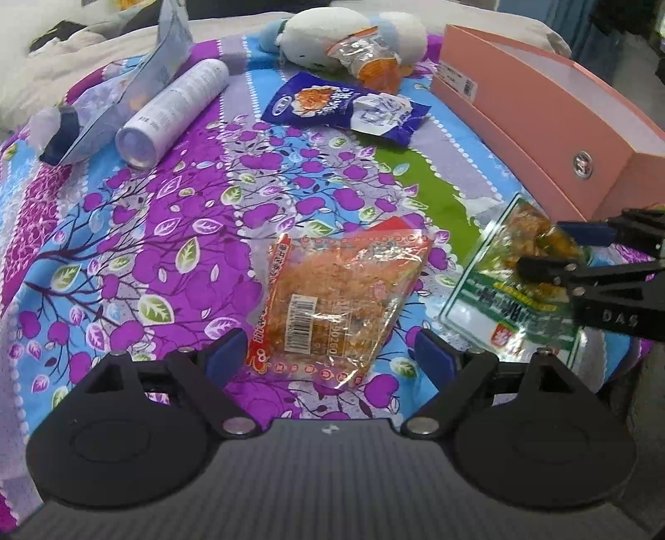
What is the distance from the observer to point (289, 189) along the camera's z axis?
252 mm

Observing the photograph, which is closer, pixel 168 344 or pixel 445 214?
pixel 168 344

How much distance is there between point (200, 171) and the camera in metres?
0.259

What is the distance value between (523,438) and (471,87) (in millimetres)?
395

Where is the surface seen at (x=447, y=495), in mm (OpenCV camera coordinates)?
(20, 40, 39)

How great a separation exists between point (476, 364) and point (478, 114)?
13.48 inches

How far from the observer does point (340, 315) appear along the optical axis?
0.551ft

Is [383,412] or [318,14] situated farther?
[318,14]

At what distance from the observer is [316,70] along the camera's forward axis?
410 mm

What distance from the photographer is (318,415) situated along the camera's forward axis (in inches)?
5.87

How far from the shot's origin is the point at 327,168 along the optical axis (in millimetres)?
283

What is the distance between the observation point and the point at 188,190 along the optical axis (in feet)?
0.792

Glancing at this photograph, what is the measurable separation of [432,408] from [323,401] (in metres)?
0.100

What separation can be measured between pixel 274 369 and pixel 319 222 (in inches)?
4.41

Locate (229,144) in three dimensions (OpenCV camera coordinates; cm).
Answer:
(-10.5, -11.8, 29.2)

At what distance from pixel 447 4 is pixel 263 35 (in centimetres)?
77.7

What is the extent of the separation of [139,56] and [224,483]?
1.984 feet

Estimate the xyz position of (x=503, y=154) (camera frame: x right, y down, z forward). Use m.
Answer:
(0.195, -0.120, 0.300)

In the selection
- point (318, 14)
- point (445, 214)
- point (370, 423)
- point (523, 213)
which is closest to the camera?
point (370, 423)

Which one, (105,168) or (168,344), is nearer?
(168,344)

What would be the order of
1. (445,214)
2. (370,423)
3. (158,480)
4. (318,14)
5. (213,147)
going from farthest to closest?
(318,14)
(213,147)
(445,214)
(370,423)
(158,480)

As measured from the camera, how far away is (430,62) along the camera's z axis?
1.529ft

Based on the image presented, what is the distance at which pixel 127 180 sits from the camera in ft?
0.843
